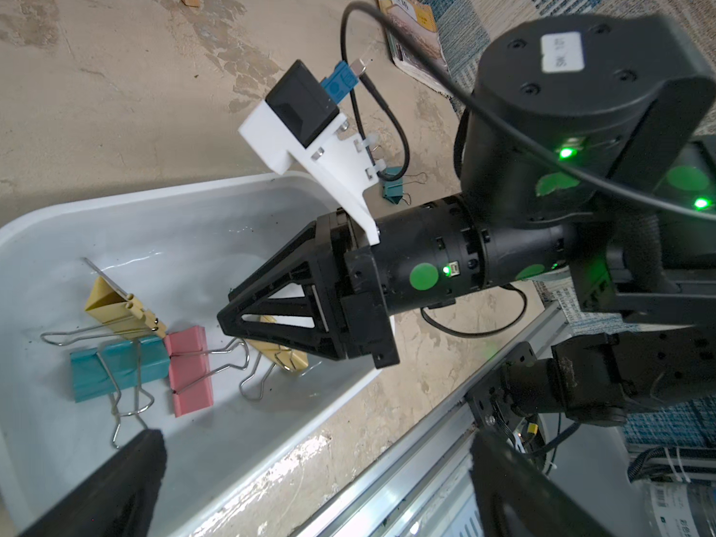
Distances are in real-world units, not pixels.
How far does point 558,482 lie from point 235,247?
1.726 ft

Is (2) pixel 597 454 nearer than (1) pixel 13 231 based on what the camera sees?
No

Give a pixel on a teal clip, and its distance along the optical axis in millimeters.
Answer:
[114, 368], 175 millimeters

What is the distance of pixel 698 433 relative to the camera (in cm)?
61.3

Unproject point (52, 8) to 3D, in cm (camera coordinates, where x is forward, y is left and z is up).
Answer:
(24.2, 26.1, 20.8)

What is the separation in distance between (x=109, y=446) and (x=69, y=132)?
0.712 ft

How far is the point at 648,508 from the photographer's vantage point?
633mm

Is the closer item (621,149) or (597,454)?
(621,149)

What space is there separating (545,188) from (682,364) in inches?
12.56

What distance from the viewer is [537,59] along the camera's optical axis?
0.407ft

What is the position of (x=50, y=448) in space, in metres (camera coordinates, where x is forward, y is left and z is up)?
(0.154, 0.163, -0.090)

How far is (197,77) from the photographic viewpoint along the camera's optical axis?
0.315 meters

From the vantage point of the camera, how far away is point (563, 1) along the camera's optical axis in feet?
2.067

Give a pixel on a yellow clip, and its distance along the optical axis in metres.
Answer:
(120,307), 0.159 metres

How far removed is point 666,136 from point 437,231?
8.6cm

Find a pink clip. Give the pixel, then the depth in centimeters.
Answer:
(189, 372), 20.7 centimeters

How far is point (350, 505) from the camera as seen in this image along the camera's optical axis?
282 mm

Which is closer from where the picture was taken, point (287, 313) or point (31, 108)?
point (287, 313)

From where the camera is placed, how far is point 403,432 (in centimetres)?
34.5

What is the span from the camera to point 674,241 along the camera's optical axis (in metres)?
0.161
